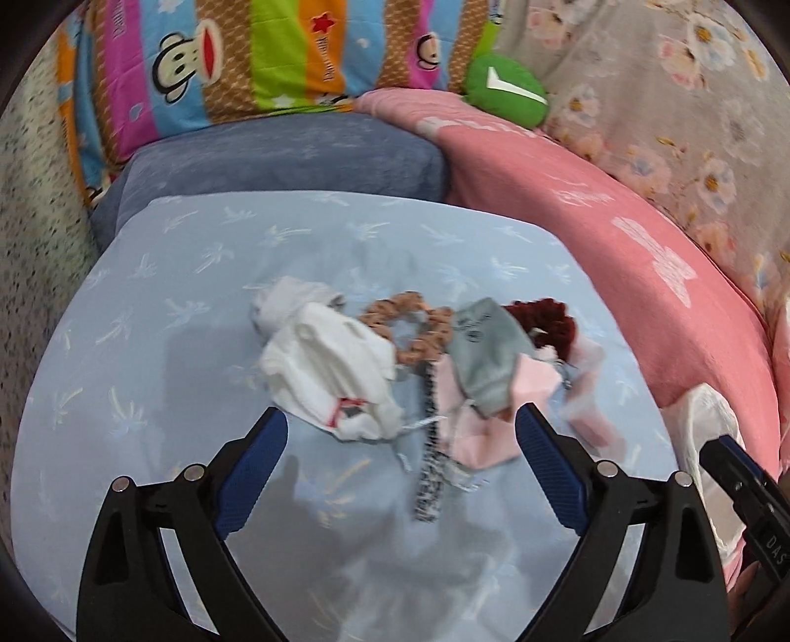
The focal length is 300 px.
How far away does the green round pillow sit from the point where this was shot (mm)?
845 millimeters.
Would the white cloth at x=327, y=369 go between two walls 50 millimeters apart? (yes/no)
No.
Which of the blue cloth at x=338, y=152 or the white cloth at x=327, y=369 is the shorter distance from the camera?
The white cloth.
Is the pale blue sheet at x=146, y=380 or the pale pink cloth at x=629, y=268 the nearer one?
The pale blue sheet.
